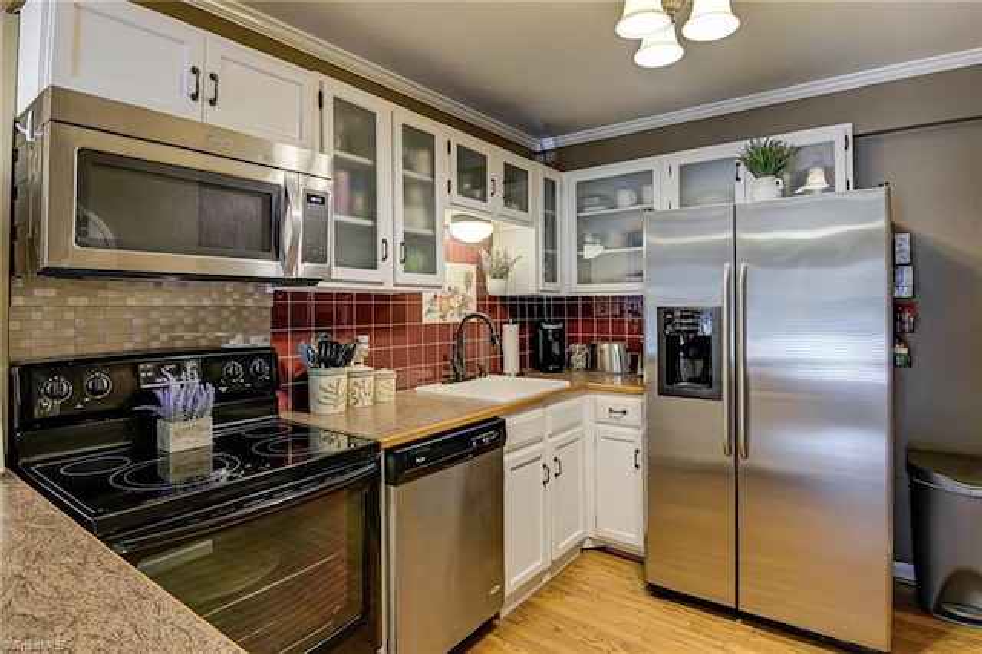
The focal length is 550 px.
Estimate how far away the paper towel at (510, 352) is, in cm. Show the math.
Endpoints: (510, 323), (512, 375)
Actual size ≈ 31.4 cm
Size in the image = √((512 − 510)² + (375 − 323)²) = 52 px
Distance = focal length × actual size ÷ size in the image = 550 × 31.4 ÷ 52 = 332.1 cm
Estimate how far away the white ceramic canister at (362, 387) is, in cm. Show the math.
Endpoints: (361, 365), (360, 408)
Actual size ≈ 17.3 cm
Size in the image = √((361 − 360)² + (408 − 365)²) = 43 px
Distance = focal length × actual size ÷ size in the image = 550 × 17.3 ÷ 43 = 221.3 cm
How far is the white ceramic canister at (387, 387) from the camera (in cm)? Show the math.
Endpoints: (385, 368), (385, 402)
Actual size ≈ 14.9 cm
Size in the image = 402 − 368 = 34 px
Distance = focal length × actual size ÷ size in the image = 550 × 14.9 ÷ 34 = 241.0 cm
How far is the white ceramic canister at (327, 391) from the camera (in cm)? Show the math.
Endpoints: (327, 368), (327, 415)
Actual size ≈ 17.7 cm
Size in the image = 415 − 368 = 47 px
Distance = focal length × actual size ÷ size in the image = 550 × 17.7 ÷ 47 = 207.1 cm
